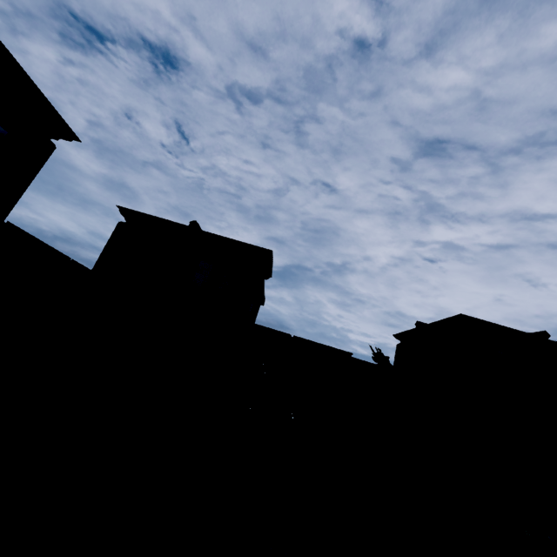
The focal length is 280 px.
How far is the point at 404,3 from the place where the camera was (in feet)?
253

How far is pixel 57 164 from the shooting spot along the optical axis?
79.2m

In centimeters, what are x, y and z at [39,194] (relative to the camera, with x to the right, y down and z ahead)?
(-6712, -2360, 7825)

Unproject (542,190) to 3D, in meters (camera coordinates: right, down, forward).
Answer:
(73.39, -24.54, 77.38)

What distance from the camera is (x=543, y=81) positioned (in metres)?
73.7

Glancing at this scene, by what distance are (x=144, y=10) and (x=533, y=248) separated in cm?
12708

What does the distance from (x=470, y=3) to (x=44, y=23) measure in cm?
11171

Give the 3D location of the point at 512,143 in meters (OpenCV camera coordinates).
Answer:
(66.23, -38.36, 78.94)

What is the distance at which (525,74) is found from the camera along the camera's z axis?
7488cm

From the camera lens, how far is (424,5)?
3007 inches

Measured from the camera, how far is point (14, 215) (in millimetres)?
76000

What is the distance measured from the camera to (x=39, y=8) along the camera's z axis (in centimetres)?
7088

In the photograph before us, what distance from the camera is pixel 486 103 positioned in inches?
3118

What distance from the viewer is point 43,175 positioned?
78188mm

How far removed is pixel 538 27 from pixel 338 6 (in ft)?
170

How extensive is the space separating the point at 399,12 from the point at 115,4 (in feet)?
256

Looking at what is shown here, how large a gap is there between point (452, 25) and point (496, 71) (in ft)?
57.8

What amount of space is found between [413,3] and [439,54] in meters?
14.9
